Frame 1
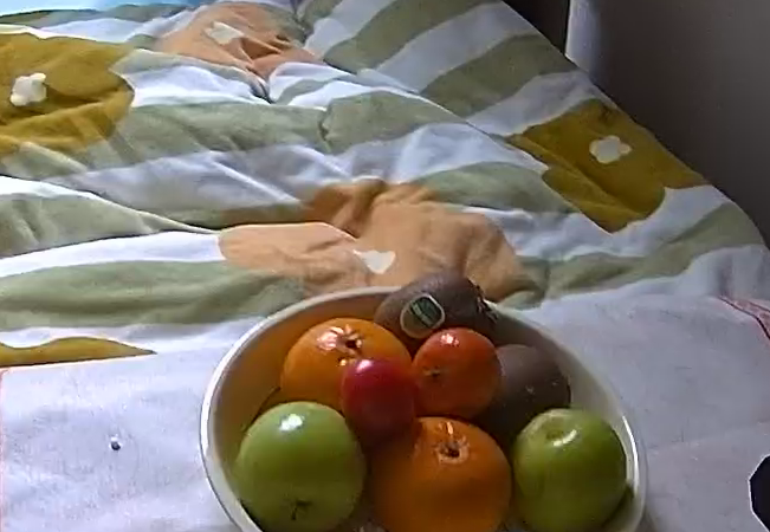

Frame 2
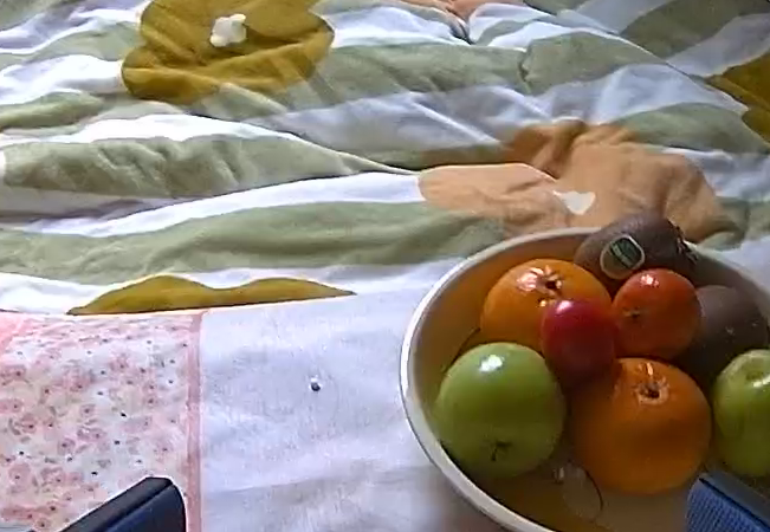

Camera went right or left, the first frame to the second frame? left
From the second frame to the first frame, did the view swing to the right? yes
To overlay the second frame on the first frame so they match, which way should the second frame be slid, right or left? left
